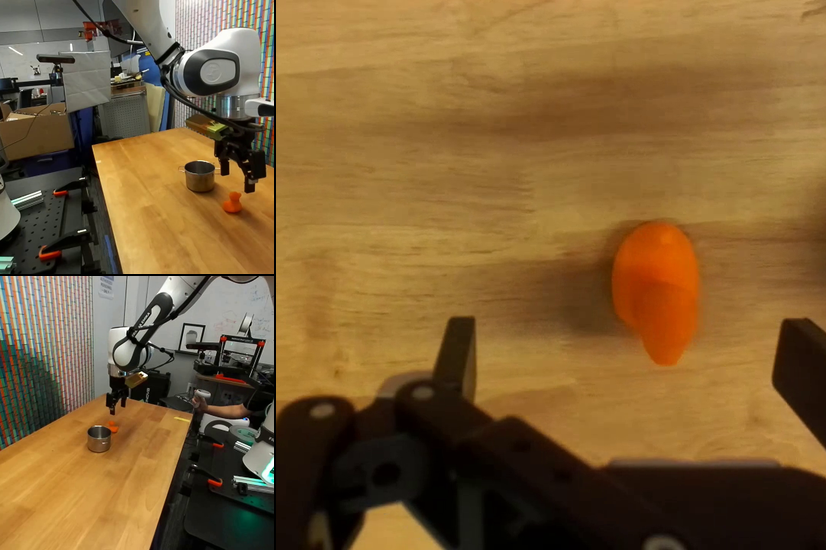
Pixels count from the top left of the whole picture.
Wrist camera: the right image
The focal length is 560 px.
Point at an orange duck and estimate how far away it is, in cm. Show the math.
Position in the image: (657, 286)
Opposite edges: (655, 221), (655, 363)
Apparent size = 363 − 221 = 142 px
Physical size ≈ 5.9 cm
Distance = focal length × physical size / apparent size = 560 × 5.9 / 142 = 23.3 cm
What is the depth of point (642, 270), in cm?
22.5
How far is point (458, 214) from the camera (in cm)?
24.8
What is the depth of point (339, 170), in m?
0.24
